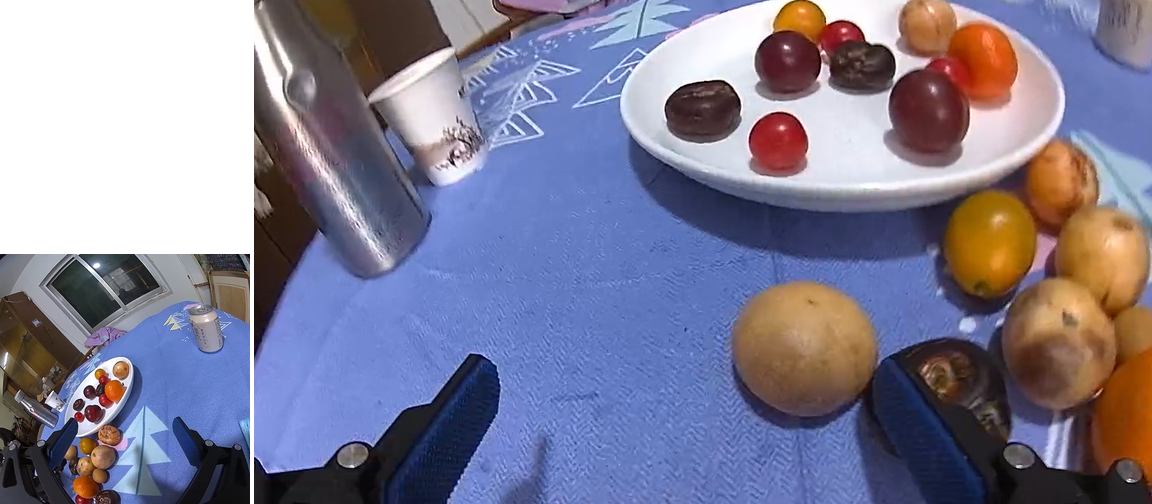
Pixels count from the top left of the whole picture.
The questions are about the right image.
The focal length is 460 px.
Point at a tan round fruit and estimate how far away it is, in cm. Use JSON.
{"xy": [804, 348], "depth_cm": 11.8}
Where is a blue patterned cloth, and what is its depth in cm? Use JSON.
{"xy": [578, 262], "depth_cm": 21.1}
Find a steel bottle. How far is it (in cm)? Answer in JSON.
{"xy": [318, 121], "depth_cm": 18.5}
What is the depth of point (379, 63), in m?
0.881
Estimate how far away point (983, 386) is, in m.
0.106
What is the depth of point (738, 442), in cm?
13.4
